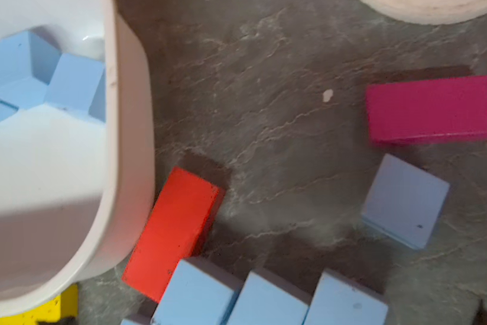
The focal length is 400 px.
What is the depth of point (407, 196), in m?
0.18
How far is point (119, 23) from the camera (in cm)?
19.5
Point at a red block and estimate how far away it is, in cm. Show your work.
Pixel: (173, 231)
Opposite edges: (146, 224), (200, 250)
Size in the image = sqrt((200 - 146)**2 + (250 - 224)**2) = 60 px
True size ~ 3.2 cm
Depth = focal length * true size / size in the image = 400 * 3.2 / 60 = 21.3 cm
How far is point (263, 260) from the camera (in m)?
0.21
